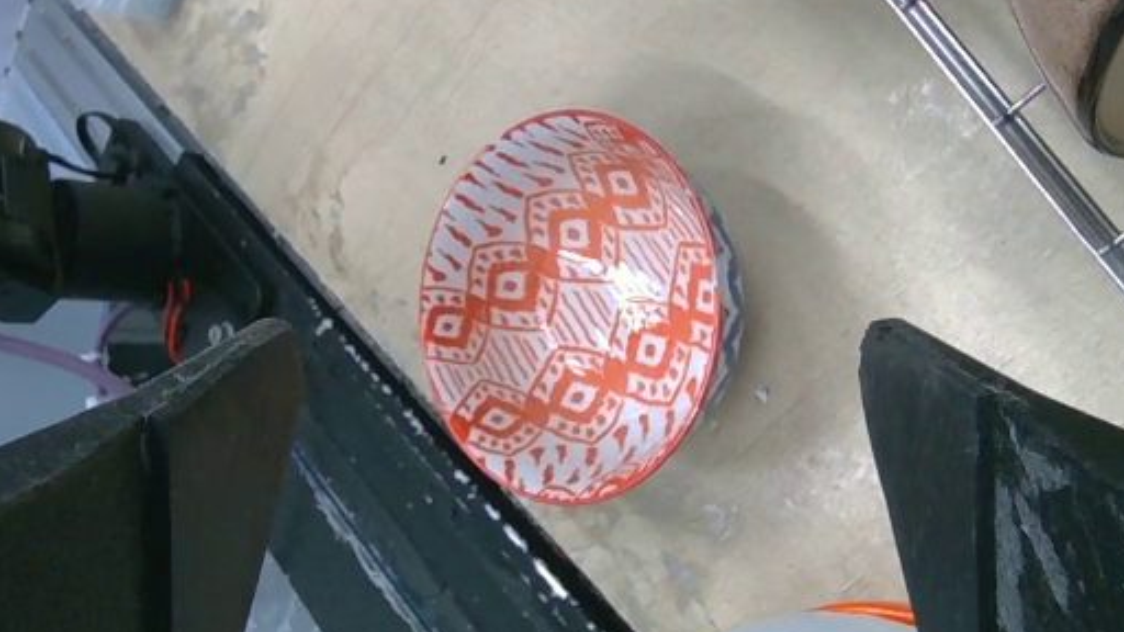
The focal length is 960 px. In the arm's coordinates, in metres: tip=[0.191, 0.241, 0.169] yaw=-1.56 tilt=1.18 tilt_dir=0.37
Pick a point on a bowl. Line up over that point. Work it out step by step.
Bowl: at (582, 277)
Where the gripper would land: (946, 355)
Gap right in the image ≈ -0.121 m
Gap up in the image ≈ 0.029 m
Image right, in the arm's axes = (cos(yaw), sin(yaw)) = (cos(-1.56), sin(-1.56)) = (0.011, -1.000)
Image up, in the arm's axes = (-sin(yaw), cos(yaw)) = (1.000, 0.011)
Move = gap right × image right + gap up × image up = -0.121 × (0.011, -1.000) + 0.029 × (1.000, 0.011) = (0.028, 0.121) m
New position = tip + move = (0.191, 0.241) + (0.028, 0.121) = (0.219, 0.362) m
Length of the move = √(0.028² + 0.121²) = 0.124 m
Lined up before the move (within 0.02 m)? 0.124 ≥ 0.02, so no
